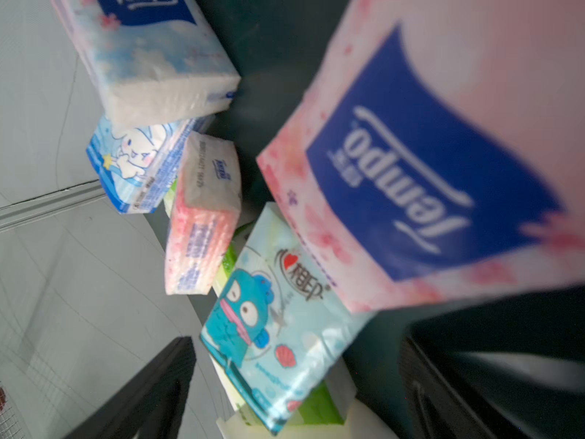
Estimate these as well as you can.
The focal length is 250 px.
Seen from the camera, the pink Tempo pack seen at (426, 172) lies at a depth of 0.037 m.
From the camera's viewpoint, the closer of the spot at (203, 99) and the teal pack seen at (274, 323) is the teal pack seen at (274, 323).
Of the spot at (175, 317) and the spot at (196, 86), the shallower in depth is the spot at (196, 86).
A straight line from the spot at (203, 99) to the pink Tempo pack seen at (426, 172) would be 0.106 m long.
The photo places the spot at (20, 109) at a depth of 0.374 m.
